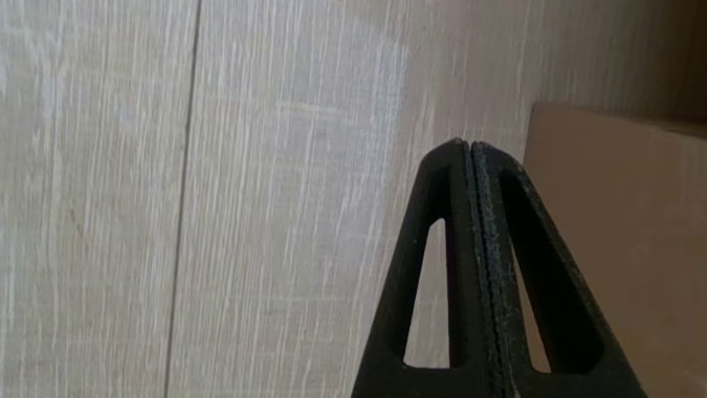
Input: What depth does the camera see the surface at 248,10 at, in millimetres? Format: JSON
Output: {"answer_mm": 250}
Input: distance camera the surface at 80,79
[millimetres] Format: JSON
Output: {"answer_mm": 241}
Input: I want to know how far the surface at 344,293 is from the camera. [millimetres] Format: JSON
Output: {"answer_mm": 289}
Input: What distance is the surface at 230,384 from the camera at, in millimetres? Format: JSON
Output: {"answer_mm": 286}
Input: What's the spatial distance between the surface at 578,7 and the surface at 344,293, in millimetres? Format: JSON
Output: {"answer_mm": 156}
Input: Is the surface at 578,7 less than 600 millimetres away from where the picture was taken? Format: JSON
Output: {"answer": true}
